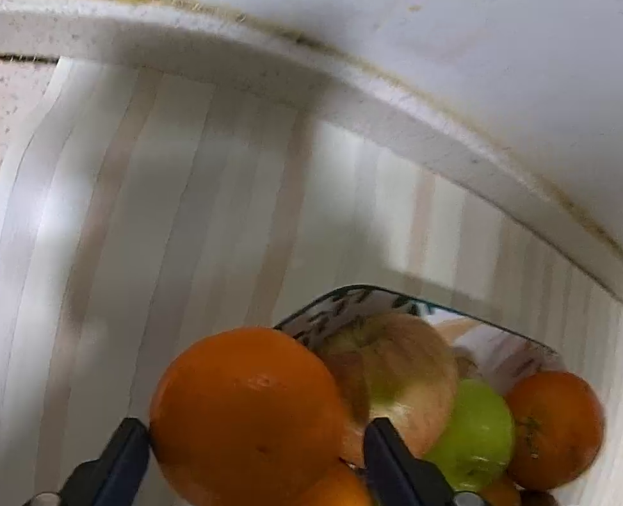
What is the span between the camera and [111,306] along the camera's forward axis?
15.3cm

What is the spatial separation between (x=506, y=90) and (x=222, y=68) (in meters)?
0.136

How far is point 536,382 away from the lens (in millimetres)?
194

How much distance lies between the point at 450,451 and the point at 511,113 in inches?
6.61

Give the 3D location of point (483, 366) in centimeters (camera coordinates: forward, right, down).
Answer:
(21.9, 10.9, 6.5)

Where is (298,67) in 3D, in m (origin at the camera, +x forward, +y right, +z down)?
(0.168, -0.003, -0.087)

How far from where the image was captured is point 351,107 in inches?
7.55

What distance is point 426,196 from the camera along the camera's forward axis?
9.05 inches

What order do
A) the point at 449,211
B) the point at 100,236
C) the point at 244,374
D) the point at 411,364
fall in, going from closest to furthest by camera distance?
the point at 244,374 < the point at 411,364 < the point at 100,236 < the point at 449,211

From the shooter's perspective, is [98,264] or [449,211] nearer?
[98,264]

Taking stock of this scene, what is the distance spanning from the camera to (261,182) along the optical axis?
0.618 ft

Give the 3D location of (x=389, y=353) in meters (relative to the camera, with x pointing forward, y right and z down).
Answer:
(0.136, 0.029, 0.035)

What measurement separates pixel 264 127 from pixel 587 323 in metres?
0.331

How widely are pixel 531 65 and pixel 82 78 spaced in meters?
0.209

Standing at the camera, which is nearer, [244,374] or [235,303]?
[244,374]

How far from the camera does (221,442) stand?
9.1cm

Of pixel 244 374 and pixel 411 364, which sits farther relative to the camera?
pixel 411 364

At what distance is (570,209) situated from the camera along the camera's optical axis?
23.6 centimetres

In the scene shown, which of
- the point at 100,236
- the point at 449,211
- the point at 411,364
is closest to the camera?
the point at 411,364

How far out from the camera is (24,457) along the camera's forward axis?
0.406 feet

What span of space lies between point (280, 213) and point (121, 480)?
5.56 inches

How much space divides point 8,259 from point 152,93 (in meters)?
0.105

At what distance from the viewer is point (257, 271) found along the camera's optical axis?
7.14 inches
